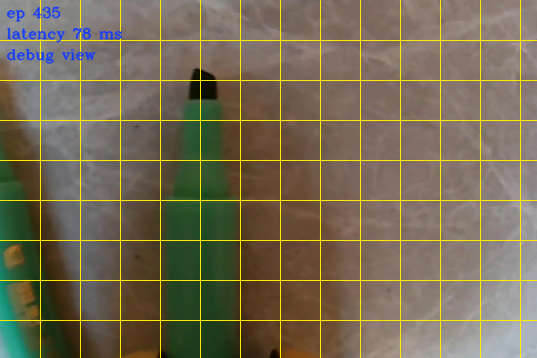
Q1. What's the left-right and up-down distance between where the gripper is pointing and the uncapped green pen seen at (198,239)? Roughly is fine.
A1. 4mm to the left; 30mm up.

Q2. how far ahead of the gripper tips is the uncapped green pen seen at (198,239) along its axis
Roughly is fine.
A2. 8mm.

